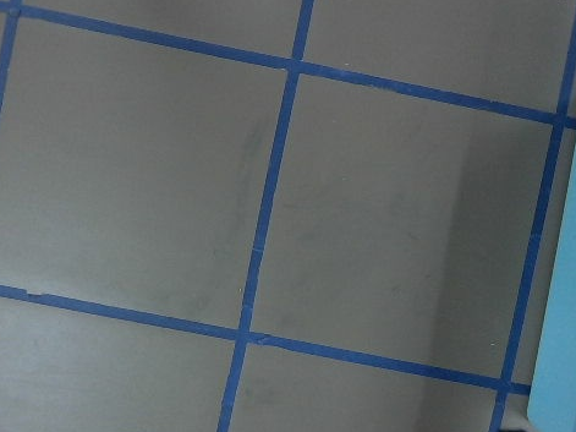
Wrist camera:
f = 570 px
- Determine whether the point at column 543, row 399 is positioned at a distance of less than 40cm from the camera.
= No
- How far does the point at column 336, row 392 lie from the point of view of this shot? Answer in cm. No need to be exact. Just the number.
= 50
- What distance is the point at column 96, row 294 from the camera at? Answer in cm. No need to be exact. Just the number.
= 49
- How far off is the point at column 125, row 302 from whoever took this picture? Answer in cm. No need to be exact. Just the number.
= 49
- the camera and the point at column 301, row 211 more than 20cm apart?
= Yes
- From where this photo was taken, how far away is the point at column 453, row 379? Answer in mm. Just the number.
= 506
